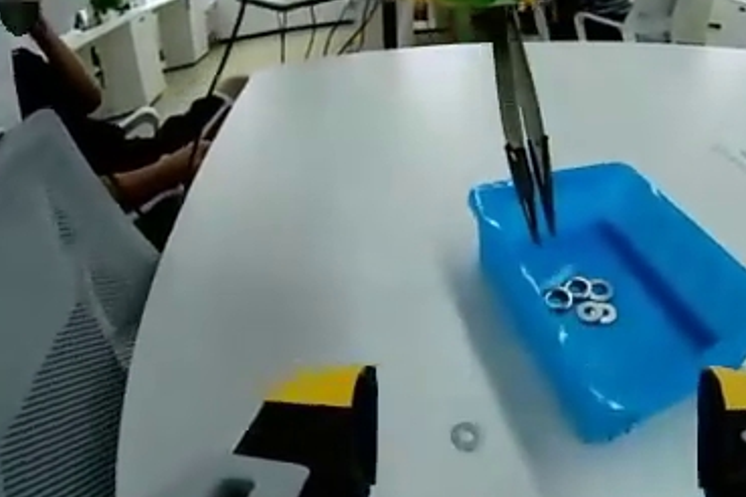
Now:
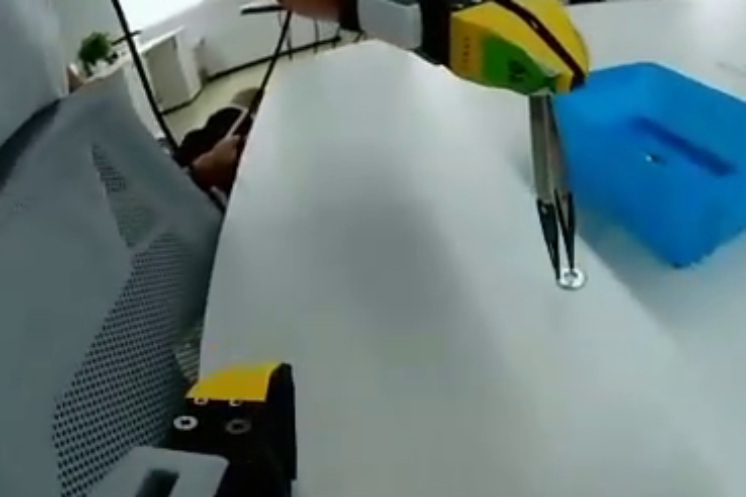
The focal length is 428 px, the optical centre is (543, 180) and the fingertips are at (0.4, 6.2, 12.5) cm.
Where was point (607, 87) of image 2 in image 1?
[575, 187]
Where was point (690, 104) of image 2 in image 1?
[660, 223]
